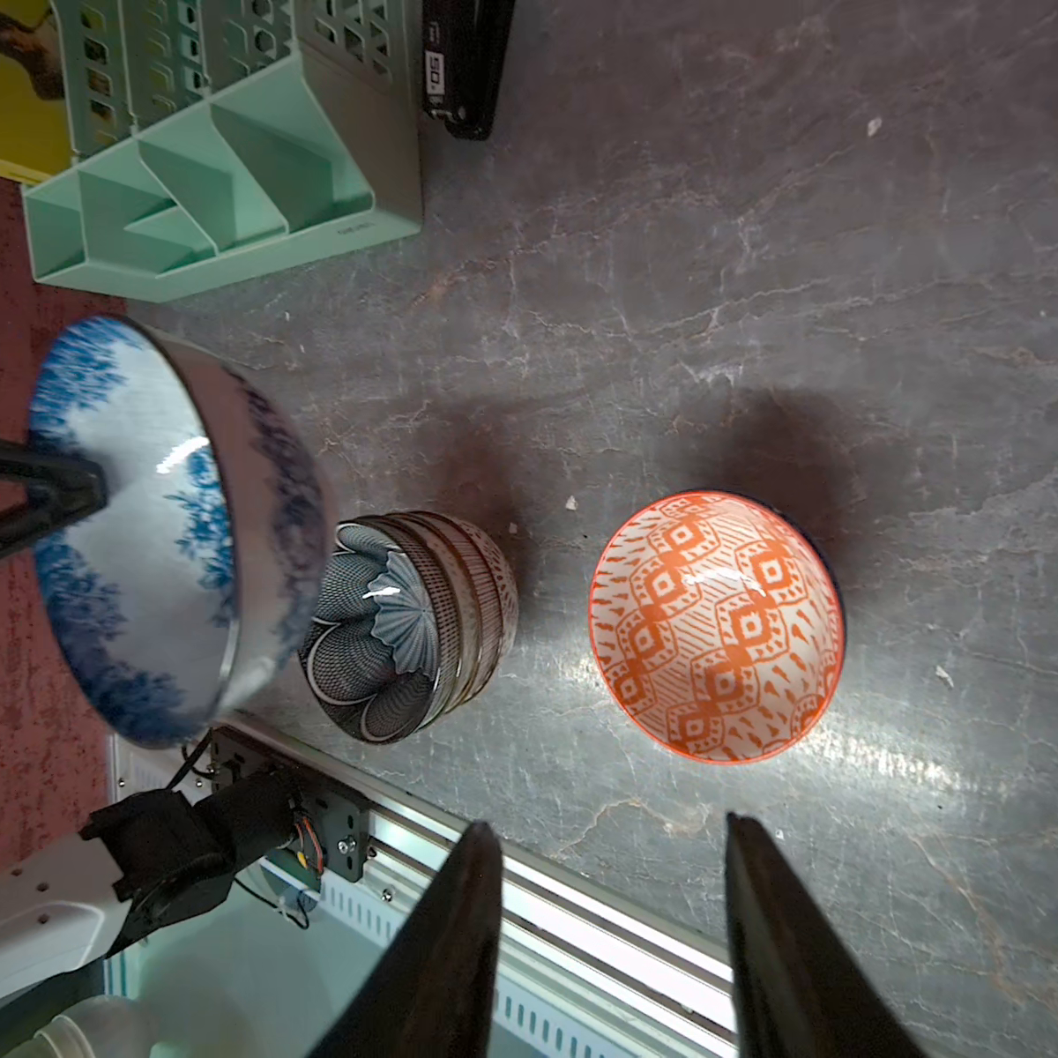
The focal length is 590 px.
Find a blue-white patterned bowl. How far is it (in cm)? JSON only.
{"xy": [182, 582], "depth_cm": 21.8}
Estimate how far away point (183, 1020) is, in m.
0.659
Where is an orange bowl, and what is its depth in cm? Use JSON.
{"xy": [717, 614], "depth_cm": 31.6}
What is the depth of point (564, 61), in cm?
34.7
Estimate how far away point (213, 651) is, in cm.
20.5
